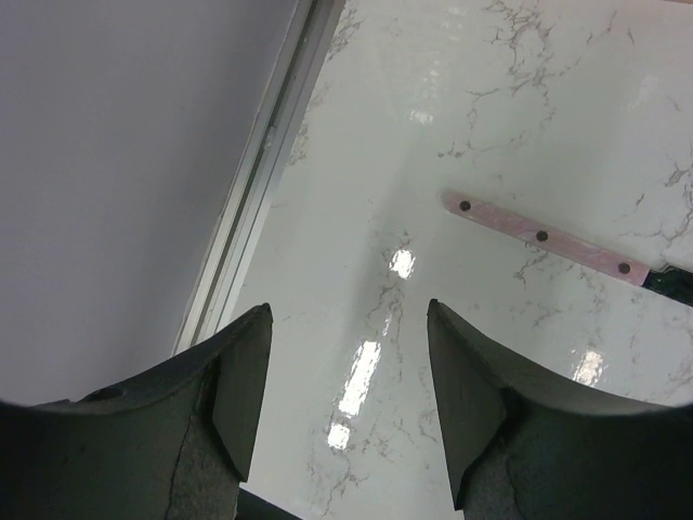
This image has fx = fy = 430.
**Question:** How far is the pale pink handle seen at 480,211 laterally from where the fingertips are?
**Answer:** 7.6 centimetres to the right

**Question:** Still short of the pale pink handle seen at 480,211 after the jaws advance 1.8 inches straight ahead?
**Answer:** Yes

